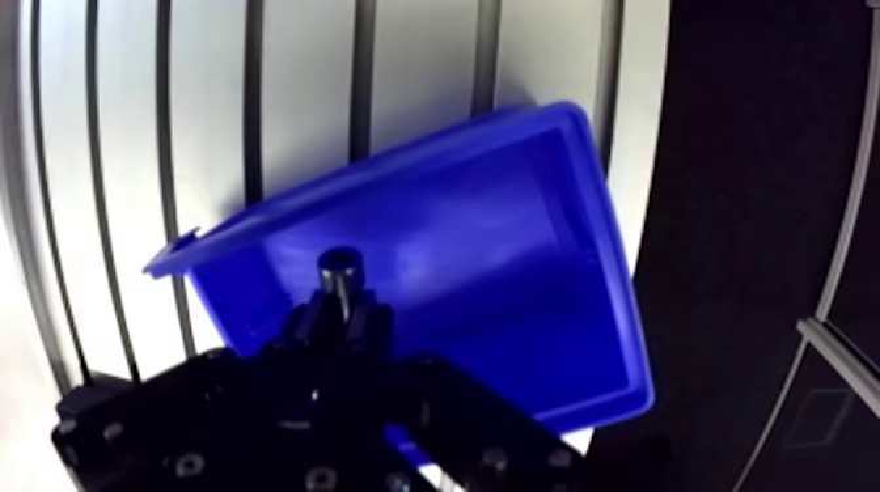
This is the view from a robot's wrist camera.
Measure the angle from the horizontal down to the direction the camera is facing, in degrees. 70°
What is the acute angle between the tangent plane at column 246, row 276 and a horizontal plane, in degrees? 64°
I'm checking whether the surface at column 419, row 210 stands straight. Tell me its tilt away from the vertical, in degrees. 88°
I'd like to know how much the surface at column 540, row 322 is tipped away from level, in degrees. 86°
